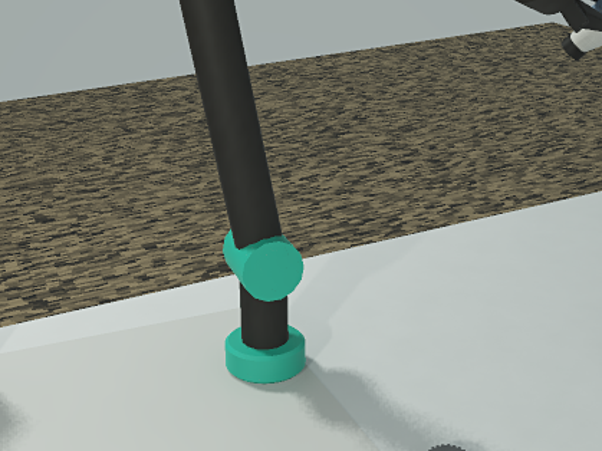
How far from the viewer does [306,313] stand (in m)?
1.391

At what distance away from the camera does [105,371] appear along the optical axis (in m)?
1.259

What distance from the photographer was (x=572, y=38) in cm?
127.6

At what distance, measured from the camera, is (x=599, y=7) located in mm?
1247

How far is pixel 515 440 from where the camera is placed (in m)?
1.124
